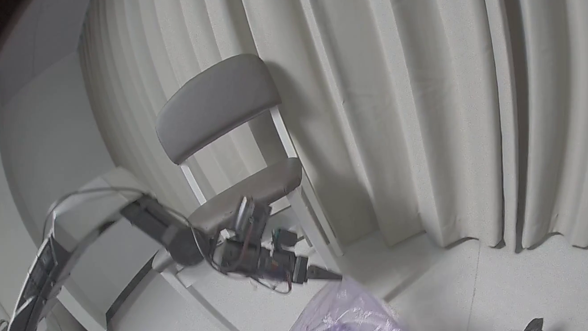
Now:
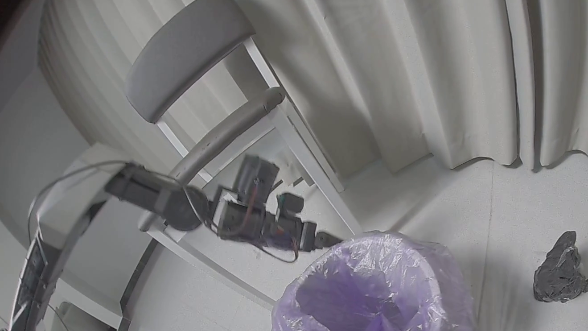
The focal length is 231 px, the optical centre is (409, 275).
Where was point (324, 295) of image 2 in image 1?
out of view
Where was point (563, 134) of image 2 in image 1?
[543, 220]
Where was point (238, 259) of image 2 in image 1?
[234, 303]
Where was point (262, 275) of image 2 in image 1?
[256, 325]
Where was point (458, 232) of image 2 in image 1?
[443, 308]
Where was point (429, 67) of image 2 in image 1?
[428, 159]
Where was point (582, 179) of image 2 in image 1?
[559, 261]
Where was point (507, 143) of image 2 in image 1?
[493, 227]
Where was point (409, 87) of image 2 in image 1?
[410, 172]
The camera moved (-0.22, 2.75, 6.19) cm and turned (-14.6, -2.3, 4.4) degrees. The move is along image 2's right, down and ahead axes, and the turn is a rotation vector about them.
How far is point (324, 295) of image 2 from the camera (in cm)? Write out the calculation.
Match in image 1: out of view, so can't triangulate
Depth ≈ 33.8 cm
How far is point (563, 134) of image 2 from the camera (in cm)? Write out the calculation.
Match in image 1: (543, 220)
Lens distortion: too large to triangulate
Depth ≈ 49.0 cm
